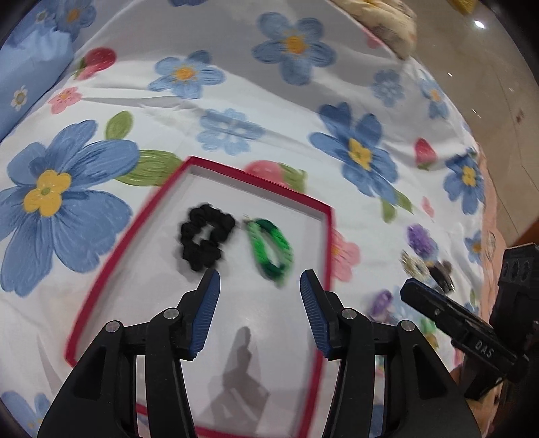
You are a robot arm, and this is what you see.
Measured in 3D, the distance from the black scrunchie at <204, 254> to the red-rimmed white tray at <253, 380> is 13 centimeters.
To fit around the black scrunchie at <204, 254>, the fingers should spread 5 centimeters.
